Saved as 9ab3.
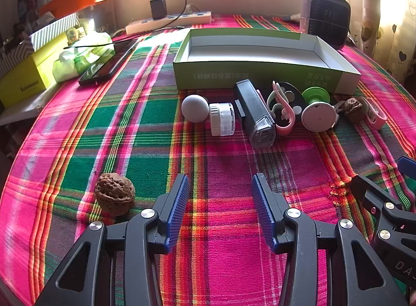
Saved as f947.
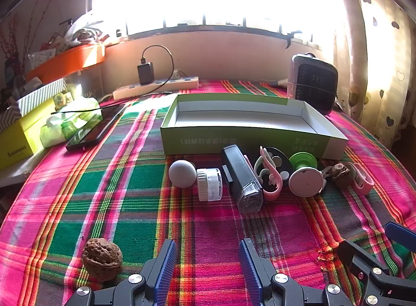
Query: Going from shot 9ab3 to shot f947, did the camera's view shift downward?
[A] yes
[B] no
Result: B
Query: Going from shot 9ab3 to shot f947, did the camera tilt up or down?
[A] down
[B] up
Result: B
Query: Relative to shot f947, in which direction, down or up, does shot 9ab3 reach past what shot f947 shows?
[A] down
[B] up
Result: A
